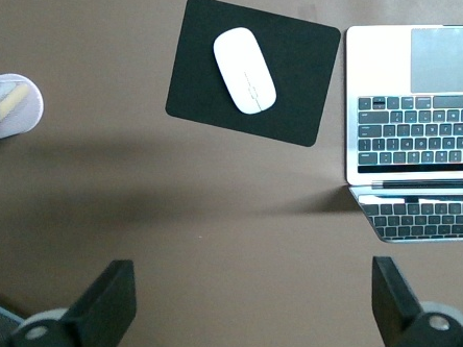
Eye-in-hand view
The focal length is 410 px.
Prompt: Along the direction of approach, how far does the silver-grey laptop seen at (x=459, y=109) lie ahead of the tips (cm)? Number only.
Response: 37

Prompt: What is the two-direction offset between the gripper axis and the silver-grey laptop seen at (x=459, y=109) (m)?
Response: right by 0.25; up by 0.04

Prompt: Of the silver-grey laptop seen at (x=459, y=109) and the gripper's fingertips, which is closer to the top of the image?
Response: the silver-grey laptop seen at (x=459, y=109)

